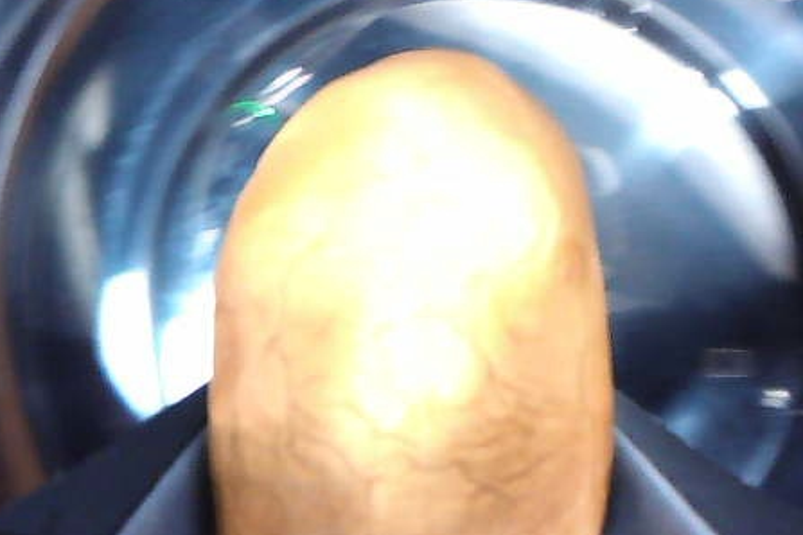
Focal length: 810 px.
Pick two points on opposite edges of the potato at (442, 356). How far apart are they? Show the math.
Physical size ≈ 4.5 cm
Edge pixels: (216, 356), (608, 356)
Apparent size = 608 − 216 = 392 px
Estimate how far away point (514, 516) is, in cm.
8.1
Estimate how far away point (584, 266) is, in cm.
9.3
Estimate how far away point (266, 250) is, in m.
0.09
